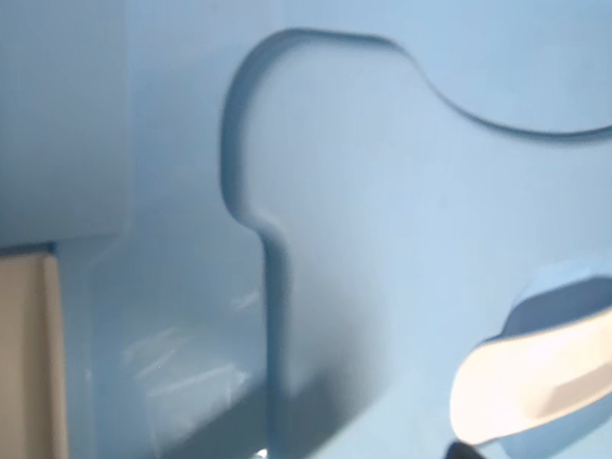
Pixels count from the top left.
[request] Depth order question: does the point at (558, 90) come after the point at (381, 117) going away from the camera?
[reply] yes
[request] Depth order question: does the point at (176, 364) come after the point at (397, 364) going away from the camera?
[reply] no
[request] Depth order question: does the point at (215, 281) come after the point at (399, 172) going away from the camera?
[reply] no
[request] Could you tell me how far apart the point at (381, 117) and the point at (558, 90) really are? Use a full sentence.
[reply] The point at (381, 117) and the point at (558, 90) are 6.6 centimeters apart.
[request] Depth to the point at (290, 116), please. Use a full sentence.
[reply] The image puts the point at (290, 116) at a depth of 9.6 centimeters.
